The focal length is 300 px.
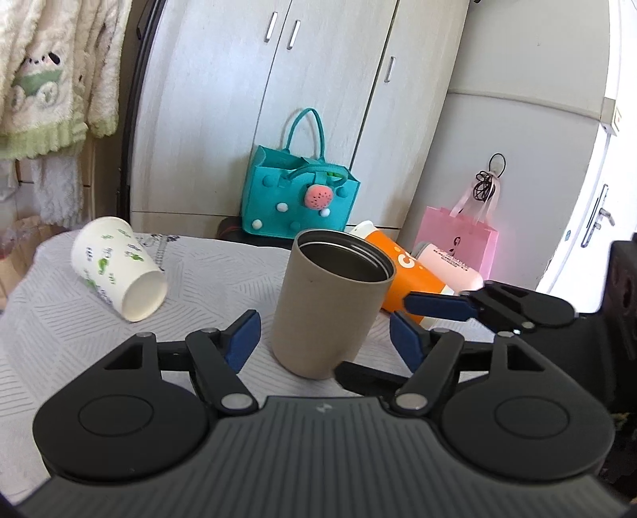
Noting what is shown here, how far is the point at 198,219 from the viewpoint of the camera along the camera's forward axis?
87.0cm

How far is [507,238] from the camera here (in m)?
0.808

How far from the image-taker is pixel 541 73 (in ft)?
2.110

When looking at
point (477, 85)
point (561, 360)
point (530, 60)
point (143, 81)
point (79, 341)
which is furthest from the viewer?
point (477, 85)

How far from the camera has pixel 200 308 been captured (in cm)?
25.7

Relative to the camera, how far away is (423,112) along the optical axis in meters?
1.033

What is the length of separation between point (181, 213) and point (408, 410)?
913 mm

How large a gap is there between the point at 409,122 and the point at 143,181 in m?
0.945

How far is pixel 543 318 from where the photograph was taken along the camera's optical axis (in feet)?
0.483

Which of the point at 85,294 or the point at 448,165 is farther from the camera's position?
the point at 448,165

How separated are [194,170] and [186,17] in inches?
18.21

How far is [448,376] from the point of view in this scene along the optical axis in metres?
0.069

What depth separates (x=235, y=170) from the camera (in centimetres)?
85.1

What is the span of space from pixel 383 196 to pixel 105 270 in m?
1.065

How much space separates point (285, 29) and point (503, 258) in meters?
0.964

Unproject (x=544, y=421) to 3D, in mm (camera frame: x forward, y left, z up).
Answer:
(42, -49, -38)

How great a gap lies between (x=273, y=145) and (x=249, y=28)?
0.375m

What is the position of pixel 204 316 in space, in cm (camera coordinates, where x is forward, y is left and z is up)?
(24.9, 10.7, -6.4)

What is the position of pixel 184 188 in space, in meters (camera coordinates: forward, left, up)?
(0.806, 0.411, 0.169)

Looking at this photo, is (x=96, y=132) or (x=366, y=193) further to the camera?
(x=366, y=193)

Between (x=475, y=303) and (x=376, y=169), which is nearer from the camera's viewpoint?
(x=475, y=303)

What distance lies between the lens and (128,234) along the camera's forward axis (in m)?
0.228

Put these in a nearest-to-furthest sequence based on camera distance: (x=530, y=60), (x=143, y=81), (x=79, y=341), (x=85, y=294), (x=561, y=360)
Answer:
(x=561, y=360), (x=79, y=341), (x=85, y=294), (x=143, y=81), (x=530, y=60)
